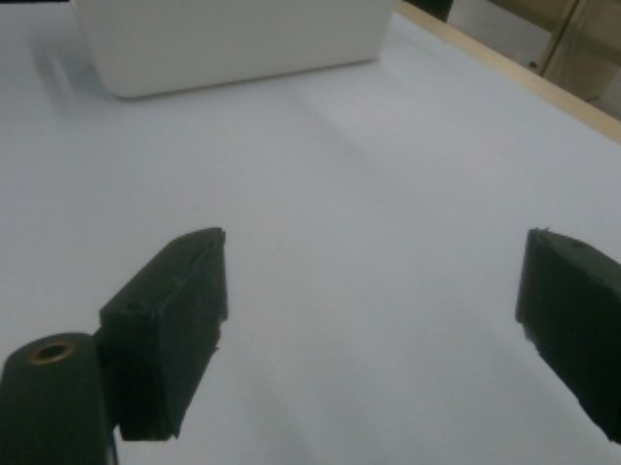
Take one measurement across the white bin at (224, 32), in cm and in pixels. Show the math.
Physical size ~ 25.7 cm
Opposite edges: (88, 41), (382, 41)
Size in the image = 382 - 88 = 294 px
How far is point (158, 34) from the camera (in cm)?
31.1
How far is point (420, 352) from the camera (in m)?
0.213
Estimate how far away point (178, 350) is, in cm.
7.1
